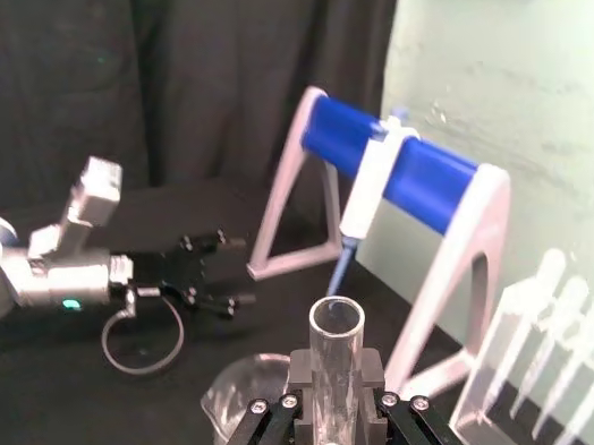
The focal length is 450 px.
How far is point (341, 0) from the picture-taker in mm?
846

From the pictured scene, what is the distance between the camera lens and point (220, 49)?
83.3cm

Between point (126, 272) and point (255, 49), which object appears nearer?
point (126, 272)

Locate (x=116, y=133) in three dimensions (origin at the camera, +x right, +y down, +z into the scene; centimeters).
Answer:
(-32.8, -16.2, 81.1)

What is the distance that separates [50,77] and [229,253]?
40.2cm

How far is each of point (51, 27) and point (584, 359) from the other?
79.8cm

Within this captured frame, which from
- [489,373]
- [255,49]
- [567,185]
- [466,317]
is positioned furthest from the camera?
[466,317]

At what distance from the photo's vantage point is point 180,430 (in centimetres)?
44.6

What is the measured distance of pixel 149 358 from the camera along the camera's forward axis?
52.2 cm

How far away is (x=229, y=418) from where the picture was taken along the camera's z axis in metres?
0.380

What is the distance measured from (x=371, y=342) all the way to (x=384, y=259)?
0.558 metres

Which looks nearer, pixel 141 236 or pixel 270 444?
pixel 270 444

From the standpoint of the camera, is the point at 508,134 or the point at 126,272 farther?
the point at 508,134

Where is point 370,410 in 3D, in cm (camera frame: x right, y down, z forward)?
(2.2, 5.7, 13.4)

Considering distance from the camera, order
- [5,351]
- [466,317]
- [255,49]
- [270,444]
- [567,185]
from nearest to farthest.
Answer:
[270,444] < [5,351] < [567,185] < [255,49] < [466,317]

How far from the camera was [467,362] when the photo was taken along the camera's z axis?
1.776ft

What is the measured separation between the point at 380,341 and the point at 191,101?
57.2cm

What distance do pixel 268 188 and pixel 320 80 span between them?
0.249 meters

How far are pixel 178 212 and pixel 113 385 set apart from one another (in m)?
0.397

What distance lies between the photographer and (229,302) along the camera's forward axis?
0.482 meters

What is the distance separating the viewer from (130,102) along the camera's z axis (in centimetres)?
79.7

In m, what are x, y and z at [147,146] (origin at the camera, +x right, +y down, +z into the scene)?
(-0.289, -0.147, 0.868)

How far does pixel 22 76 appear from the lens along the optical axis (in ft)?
2.284
